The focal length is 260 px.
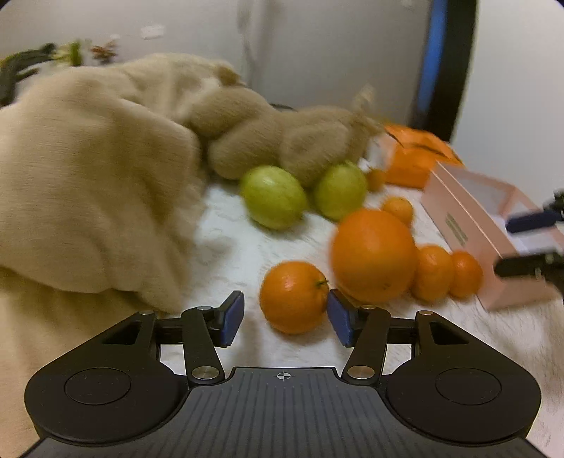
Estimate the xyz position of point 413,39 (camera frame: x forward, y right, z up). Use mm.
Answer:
(1340, 941, 1391)

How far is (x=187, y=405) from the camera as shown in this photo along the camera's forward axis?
48 millimetres

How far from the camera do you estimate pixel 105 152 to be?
4.52 inches

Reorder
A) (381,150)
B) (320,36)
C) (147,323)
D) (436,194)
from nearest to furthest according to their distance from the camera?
(147,323)
(436,194)
(381,150)
(320,36)

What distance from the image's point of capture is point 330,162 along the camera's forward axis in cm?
25.7

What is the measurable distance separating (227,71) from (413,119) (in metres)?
1.934

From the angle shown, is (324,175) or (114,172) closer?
(114,172)

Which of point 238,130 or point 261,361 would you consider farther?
point 238,130

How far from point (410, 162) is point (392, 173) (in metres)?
0.033

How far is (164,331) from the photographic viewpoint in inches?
3.40

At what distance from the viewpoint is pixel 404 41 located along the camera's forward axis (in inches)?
53.31

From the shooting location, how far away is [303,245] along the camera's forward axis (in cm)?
24.4

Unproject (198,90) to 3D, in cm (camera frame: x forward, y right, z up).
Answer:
(30.1, -11.2, 18.9)

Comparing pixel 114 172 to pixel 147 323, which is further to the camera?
pixel 114 172

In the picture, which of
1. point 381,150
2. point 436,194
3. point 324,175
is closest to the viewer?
point 324,175

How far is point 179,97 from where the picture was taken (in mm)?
272

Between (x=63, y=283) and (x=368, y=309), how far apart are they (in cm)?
15.5

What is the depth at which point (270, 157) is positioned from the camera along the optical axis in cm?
28.5

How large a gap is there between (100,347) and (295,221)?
200 mm

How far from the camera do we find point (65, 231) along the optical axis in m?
0.098

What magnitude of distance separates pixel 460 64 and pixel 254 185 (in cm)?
236.8

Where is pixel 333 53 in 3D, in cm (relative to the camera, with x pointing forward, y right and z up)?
(143.8, 33.8, 119.4)

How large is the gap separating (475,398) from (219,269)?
196 mm
